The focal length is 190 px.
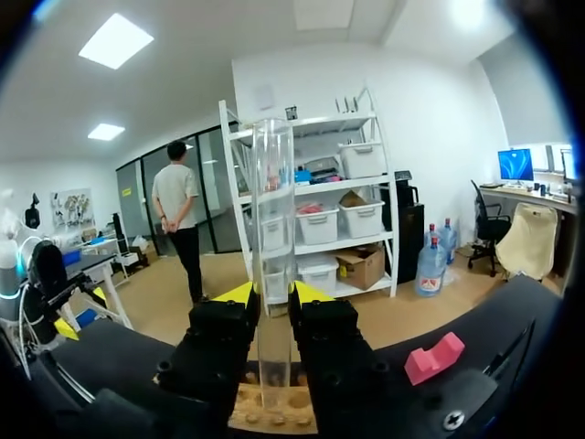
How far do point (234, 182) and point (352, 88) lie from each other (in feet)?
4.875

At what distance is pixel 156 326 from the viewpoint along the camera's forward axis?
132.2 cm

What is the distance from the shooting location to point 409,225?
1.372m

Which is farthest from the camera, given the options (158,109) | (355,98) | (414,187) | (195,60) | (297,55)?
(158,109)

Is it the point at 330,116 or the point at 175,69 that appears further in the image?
the point at 175,69

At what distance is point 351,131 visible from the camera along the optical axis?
1620 millimetres

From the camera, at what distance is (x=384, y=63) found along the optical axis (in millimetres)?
1394

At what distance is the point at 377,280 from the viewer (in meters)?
1.360

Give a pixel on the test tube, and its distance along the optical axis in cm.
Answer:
(272,183), 9.4 cm

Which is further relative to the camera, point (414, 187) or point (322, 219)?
point (414, 187)

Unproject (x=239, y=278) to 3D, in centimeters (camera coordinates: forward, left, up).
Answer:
(229.2, 50.5, -81.9)

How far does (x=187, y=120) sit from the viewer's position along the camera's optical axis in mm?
3028

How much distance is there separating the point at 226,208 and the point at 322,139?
2205mm

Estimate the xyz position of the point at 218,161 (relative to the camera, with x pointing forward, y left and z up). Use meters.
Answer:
(3.196, 1.094, 0.909)

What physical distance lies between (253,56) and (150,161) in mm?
3159

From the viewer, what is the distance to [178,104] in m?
2.610

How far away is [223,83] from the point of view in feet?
7.490

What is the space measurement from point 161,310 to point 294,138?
7.418ft
